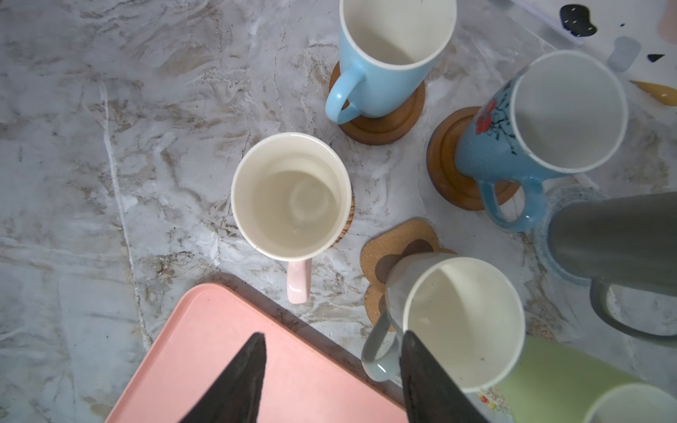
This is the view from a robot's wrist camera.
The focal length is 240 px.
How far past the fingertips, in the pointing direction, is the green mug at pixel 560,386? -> 4.0 cm
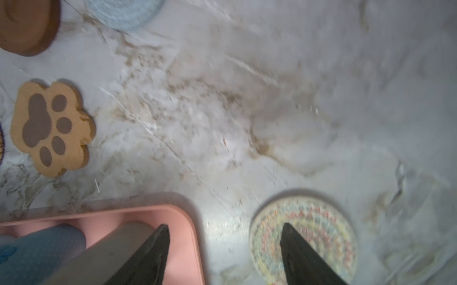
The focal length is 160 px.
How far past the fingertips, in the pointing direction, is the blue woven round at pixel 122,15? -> 15.5 cm
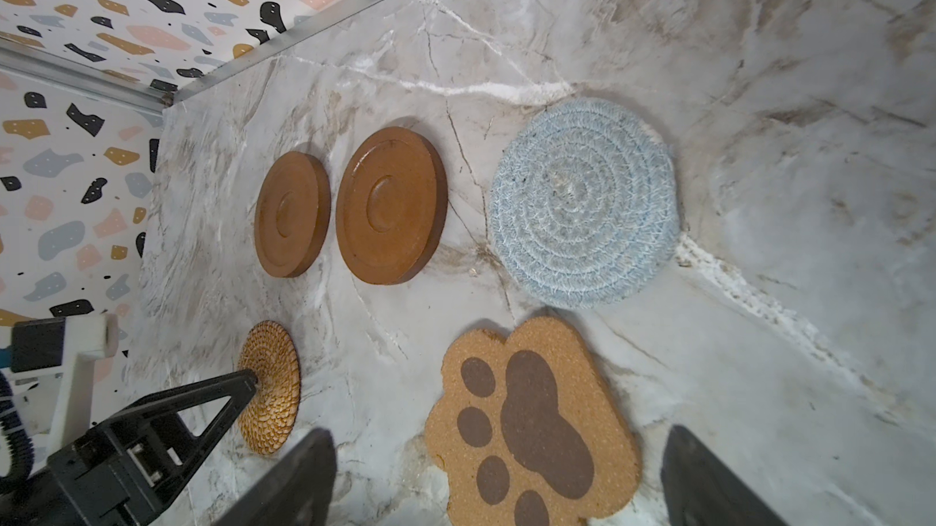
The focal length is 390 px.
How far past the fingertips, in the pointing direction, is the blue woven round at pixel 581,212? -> 12.1 cm
